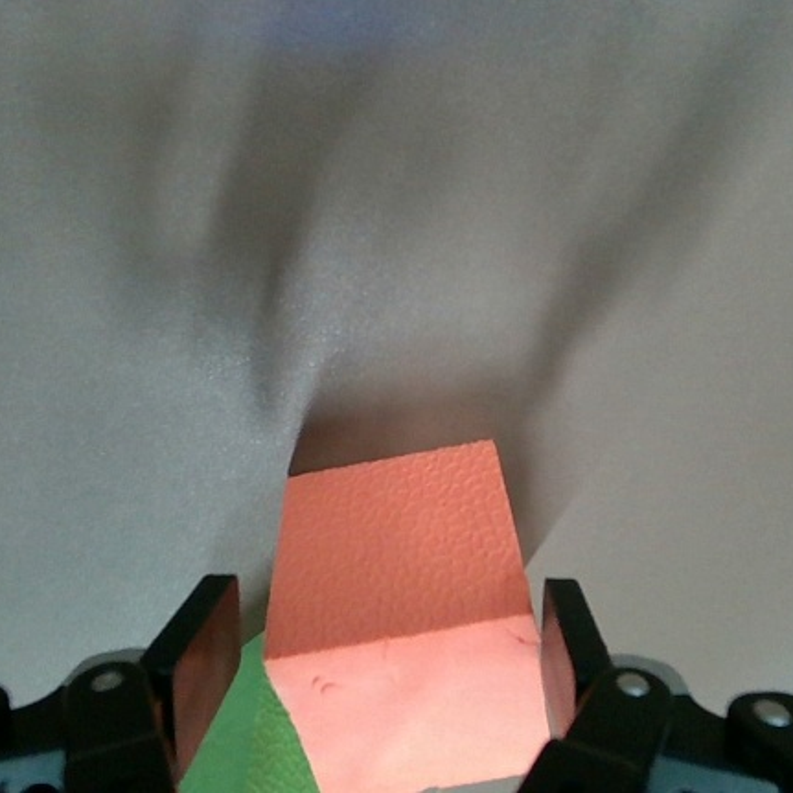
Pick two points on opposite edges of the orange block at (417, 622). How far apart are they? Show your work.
Physical size ~ 5.5 cm
Edges: (266, 651), (528, 602)
Size in the image = sqrt((528 - 266)**2 + (651 - 602)**2) = 267 px
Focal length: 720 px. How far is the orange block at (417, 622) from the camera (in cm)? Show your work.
Distance = focal length * physical size / size in the image = 720 * 5.5 / 267 = 14.8 cm
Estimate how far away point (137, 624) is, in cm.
22.4
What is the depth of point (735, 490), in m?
0.215
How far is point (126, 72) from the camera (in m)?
0.142
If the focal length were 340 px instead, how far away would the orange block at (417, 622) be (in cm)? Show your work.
Distance = focal length * physical size / size in the image = 340 * 5.5 / 267 = 7.0 cm
